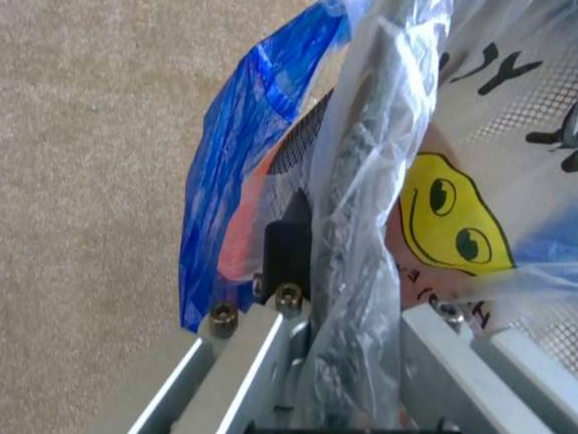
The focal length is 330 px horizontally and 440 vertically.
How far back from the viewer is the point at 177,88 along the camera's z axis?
46.5 cm

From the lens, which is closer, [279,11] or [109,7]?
[109,7]

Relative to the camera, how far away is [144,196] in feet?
1.329

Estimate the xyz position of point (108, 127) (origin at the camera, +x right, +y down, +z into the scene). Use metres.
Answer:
(-0.229, -0.085, 0.406)

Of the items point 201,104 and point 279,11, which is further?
point 279,11

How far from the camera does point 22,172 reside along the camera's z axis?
35.1cm

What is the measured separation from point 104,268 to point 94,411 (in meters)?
0.113

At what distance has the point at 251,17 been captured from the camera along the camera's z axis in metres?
0.574

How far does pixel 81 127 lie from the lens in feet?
1.282

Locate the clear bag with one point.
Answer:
[369,196]

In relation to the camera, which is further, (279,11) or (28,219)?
(279,11)

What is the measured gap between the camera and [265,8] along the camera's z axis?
59.8 centimetres

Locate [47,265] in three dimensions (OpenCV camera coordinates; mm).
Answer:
(-259, 39, 341)

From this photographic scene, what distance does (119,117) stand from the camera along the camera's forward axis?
1.361 feet

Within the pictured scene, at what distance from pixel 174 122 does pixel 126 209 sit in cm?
11.5

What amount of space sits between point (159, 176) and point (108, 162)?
2.41 inches

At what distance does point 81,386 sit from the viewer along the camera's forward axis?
1.080 feet

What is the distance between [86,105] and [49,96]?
0.126ft
